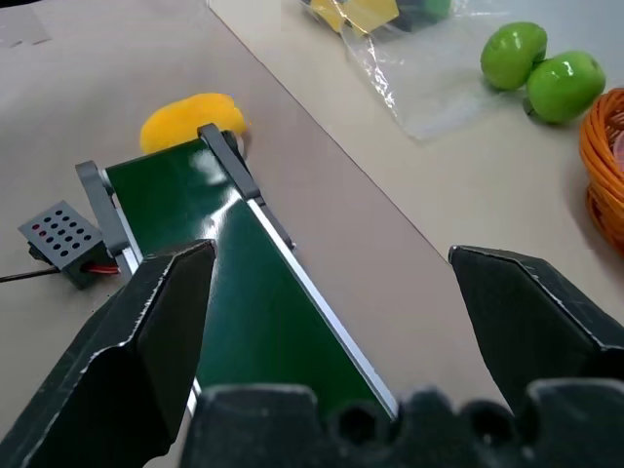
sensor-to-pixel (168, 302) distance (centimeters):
6.9
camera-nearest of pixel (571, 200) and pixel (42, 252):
pixel (42, 252)
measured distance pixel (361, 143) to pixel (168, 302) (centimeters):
36.6
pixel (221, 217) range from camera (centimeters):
25.5
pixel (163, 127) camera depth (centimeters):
35.0
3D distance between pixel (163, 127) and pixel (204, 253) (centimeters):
29.5
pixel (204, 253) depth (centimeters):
9.2
